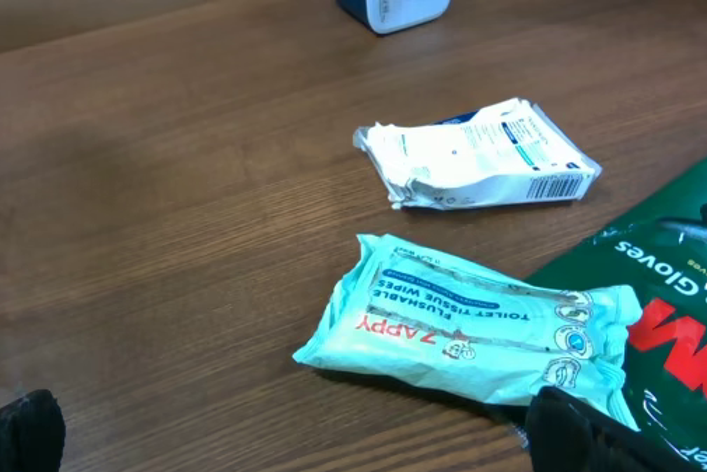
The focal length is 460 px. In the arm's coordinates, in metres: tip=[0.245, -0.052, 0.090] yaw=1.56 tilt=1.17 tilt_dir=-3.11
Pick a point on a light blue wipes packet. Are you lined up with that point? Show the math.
Light blue wipes packet: pixel (434, 322)
Spot straight below the gripper: below the picture
Offset right in the picture: about 0.048 m
Offset up in the picture: about 0.062 m
Picture right, in the arm's axes = (cos(yaw), sin(yaw)) = (cos(1.56), sin(1.56)) = (0.011, 1.000)
Picture up, in the arm's axes = (-sin(yaw), cos(yaw)) = (-1.000, 0.011)
Move = offset right * picture right + offset up * picture up = 0.048 * (0.011, 1.000) + 0.062 * (-1.000, 0.011) = (-0.061, 0.049) m
New position = tip + move = (0.245, -0.052) + (-0.061, 0.049) = (0.184, -0.003) m
Distance to move = sqrt((-0.061)^2 + 0.049^2) = 0.078 m
Lined up (within 0.02 m)? 0.078 >= 0.02, so no
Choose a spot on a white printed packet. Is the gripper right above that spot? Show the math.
White printed packet: pixel (490, 158)
Spot straight below the gripper: below the picture
Offset right in the picture: about 0.103 m
Offset up in the picture: about 0.174 m
Picture right, in the arm's axes = (cos(yaw), sin(yaw)) = (cos(1.56), sin(1.56)) = (0.011, 1.000)
Picture up, in the arm's axes = (-sin(yaw), cos(yaw)) = (-1.000, 0.011)
Move = offset right * picture right + offset up * picture up = 0.103 * (0.011, 1.000) + 0.174 * (-1.000, 0.011) = (-0.173, 0.105) m
New position = tip + move = (0.245, -0.052) + (-0.173, 0.105) = (0.072, 0.053) m
Distance to move = sqrt((-0.173)^2 + 0.105^2) = 0.202 m
Lined up (within 0.02 m)? 0.202 >= 0.02, so no
